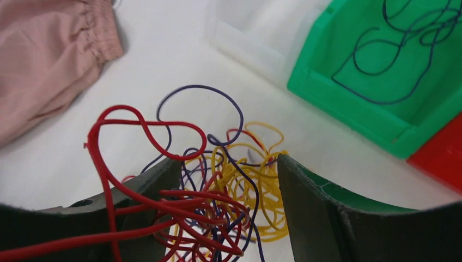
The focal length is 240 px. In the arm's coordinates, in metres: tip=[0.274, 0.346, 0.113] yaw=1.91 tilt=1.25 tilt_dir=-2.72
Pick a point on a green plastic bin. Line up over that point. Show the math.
Green plastic bin: pixel (396, 108)
Spot straight below the gripper: (251, 179)
Gap right in the picture ≈ 0.144 m
Gap up in the picture ≈ 0.063 m
Picture right, in the arm's axes = (cos(yaw), sin(yaw)) = (cos(1.91), sin(1.91)) = (-0.333, 0.943)
Picture up, in the arm's axes = (-sin(yaw), cos(yaw)) = (-0.943, -0.333)
Move = gap right × picture right + gap up × picture up = 0.144 × (-0.333, 0.943) + 0.063 × (-0.943, -0.333) = (-0.107, 0.115) m
Target = tip + move = (0.274, 0.346) + (-0.107, 0.115) = (0.167, 0.461) m
Distance to move = √((-0.107)² + 0.115²) = 0.157 m
Lined up to begin with (within 0.02 m)? 0.157 ≥ 0.02, so no
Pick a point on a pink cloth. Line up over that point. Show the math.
Pink cloth: pixel (60, 42)
Spot straight below the gripper: (251, 179)
Gap right in the picture ≈ -0.263 m
Gap up in the picture ≈ 0.199 m
Picture right, in the arm's axes = (cos(yaw), sin(yaw)) = (cos(1.91), sin(1.91)) = (-0.333, 0.943)
Picture up, in the arm's axes = (-sin(yaw), cos(yaw)) = (-0.943, -0.333)
Move = gap right × picture right + gap up × picture up = -0.263 × (-0.333, 0.943) + 0.199 × (-0.943, -0.333) = (-0.100, -0.314) m
Target = tip + move = (0.274, 0.346) + (-0.100, -0.314) = (0.174, 0.032) m
Distance to move = √((-0.100)² + (-0.314)²) = 0.330 m
Lined up to begin with (within 0.02 m)? 0.330 ≥ 0.02, so no
